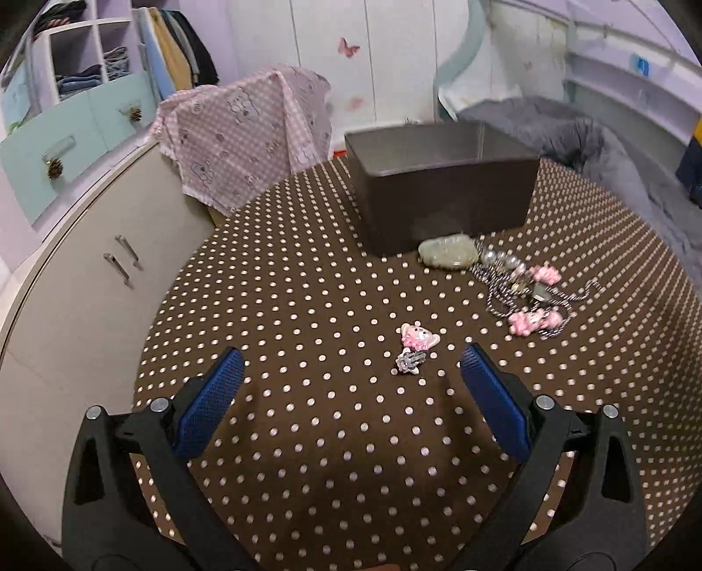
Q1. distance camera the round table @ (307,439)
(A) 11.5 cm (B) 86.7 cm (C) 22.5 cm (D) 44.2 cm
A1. (A) 11.5 cm

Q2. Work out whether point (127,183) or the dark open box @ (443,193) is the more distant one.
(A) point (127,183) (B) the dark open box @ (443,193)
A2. (A) point (127,183)

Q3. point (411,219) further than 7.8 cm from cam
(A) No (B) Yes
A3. (B) Yes

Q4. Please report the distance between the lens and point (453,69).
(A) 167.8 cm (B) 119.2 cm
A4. (B) 119.2 cm

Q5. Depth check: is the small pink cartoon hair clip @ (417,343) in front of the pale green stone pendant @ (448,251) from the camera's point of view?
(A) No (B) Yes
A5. (B) Yes

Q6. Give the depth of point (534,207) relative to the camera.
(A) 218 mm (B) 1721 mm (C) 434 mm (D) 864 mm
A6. (A) 218 mm

